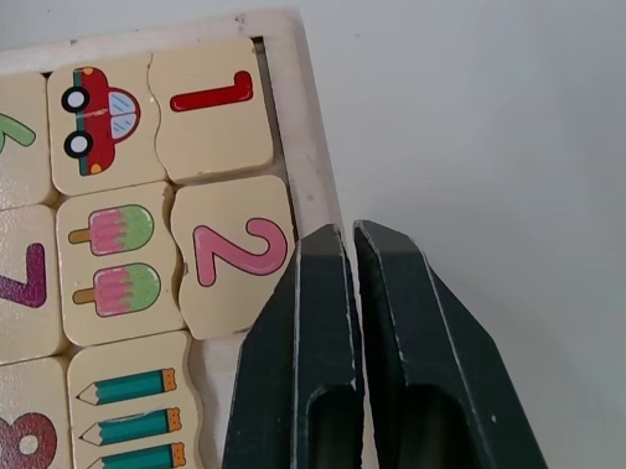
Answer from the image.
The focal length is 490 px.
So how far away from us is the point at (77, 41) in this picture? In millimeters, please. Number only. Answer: 121
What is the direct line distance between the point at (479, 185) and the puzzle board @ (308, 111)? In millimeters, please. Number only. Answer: 45
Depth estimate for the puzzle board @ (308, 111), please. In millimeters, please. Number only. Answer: 118
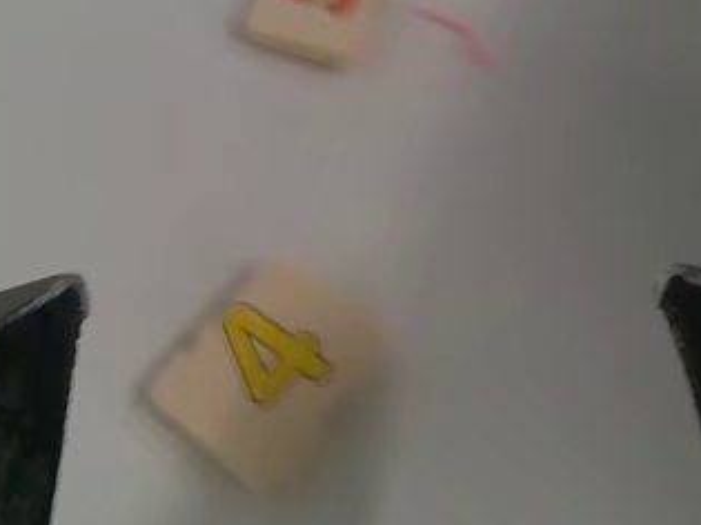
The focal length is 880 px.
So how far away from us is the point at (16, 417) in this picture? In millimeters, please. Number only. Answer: 77
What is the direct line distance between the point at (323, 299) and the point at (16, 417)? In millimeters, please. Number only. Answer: 82
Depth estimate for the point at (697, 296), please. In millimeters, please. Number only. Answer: 98
